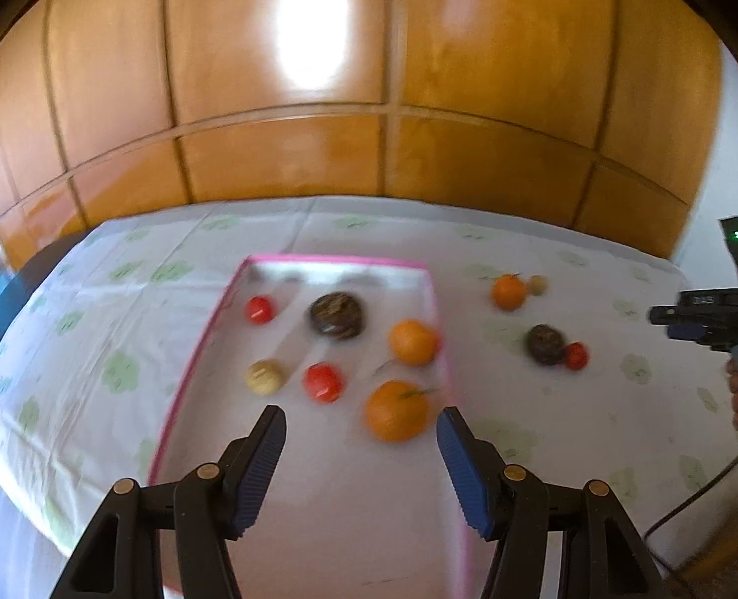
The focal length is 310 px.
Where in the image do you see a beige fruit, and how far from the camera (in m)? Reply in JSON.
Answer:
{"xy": [264, 377], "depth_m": 0.199}

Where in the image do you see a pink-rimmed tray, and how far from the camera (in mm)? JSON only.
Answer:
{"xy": [338, 260], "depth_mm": 306}

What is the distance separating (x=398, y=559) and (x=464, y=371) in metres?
0.161

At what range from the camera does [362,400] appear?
21.5cm

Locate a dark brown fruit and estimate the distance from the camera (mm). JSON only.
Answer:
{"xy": [336, 315], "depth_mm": 247}

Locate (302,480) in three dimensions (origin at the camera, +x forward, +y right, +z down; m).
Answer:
(0.166, -0.042, 0.114)

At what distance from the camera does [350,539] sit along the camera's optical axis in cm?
13.9

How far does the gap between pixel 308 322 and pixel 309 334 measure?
0.045ft

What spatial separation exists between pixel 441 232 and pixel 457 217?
2.65 inches

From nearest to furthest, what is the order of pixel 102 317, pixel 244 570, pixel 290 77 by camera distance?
pixel 244 570 < pixel 102 317 < pixel 290 77

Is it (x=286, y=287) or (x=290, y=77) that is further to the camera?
(x=290, y=77)

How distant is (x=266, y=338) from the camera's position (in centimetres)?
25.4

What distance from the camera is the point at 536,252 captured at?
1.341ft

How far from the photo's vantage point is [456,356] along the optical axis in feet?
0.847

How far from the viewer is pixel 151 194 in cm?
49.5

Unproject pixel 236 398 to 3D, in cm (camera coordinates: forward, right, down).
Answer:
(20.7, -10.0, 7.4)

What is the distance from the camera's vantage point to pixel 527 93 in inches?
14.19

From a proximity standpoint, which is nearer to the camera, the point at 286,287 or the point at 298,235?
the point at 286,287

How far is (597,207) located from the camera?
469mm

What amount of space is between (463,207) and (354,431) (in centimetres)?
44.8
